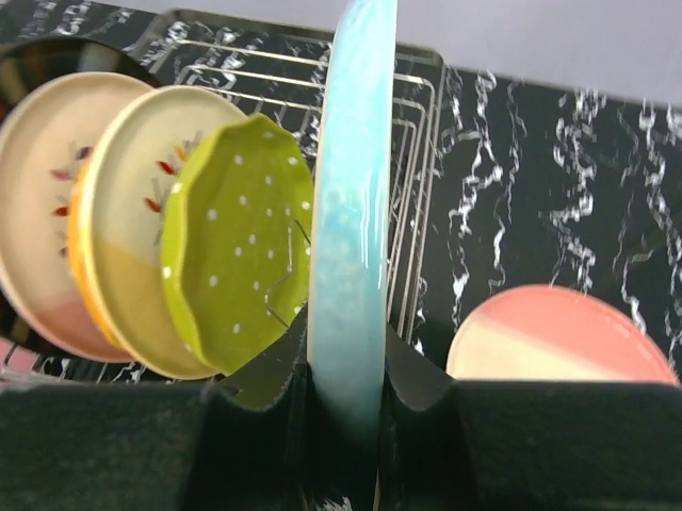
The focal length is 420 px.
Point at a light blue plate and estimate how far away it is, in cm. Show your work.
Pixel: (346, 306)
Endpoints: (313, 218), (387, 221)
Span in the image = sqrt((387 - 313)**2 + (221 - 218)**2) = 74 px
True span ~ 1.5 cm
Distance = focal length * true span / span in the image = 420 * 1.5 / 74 = 8.5 cm
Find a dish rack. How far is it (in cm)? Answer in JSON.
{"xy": [269, 68], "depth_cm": 57.2}
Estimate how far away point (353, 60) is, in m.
0.094
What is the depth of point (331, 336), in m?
0.086
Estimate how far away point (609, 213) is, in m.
0.474
